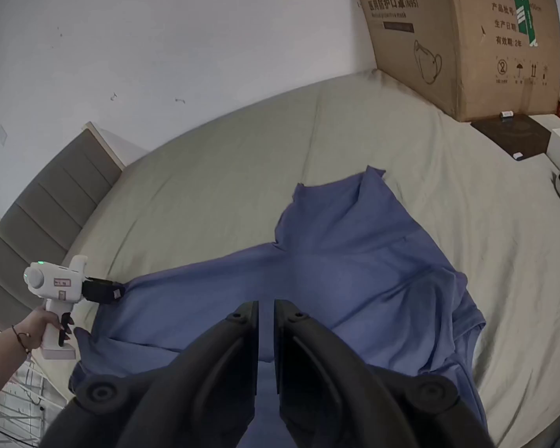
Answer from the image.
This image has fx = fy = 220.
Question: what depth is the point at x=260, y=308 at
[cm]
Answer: 27.9 cm

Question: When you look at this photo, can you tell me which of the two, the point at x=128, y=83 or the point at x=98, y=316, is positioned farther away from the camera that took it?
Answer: The point at x=128, y=83

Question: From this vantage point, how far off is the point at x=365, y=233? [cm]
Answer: 29.4 cm

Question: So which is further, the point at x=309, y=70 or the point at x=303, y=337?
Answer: The point at x=309, y=70

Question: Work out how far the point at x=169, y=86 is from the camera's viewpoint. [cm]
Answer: 83.0 cm

